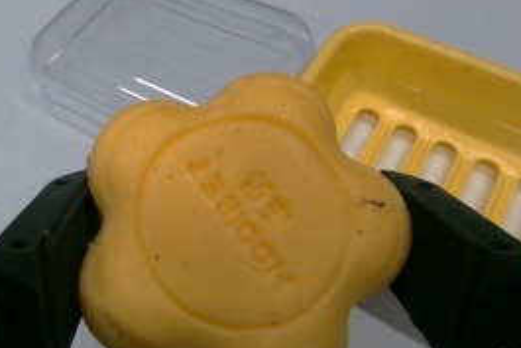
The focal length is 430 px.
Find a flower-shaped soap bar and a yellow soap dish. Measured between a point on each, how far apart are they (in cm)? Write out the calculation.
Flower-shaped soap bar: pixel (254, 236), depth ≈ 6.8 cm
Yellow soap dish: pixel (447, 118), depth ≈ 18.6 cm
Offset across the image ≈ 10.6 cm
Depth offset = 18.6 - 6.8 = 11.8 cm
Straight-line distance = √(offset across the image² + depth offset²) = √(10.6² + 11.8²) = 15.9 cm
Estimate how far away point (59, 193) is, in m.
0.083
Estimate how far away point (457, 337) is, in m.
0.071
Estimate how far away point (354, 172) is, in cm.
7.5
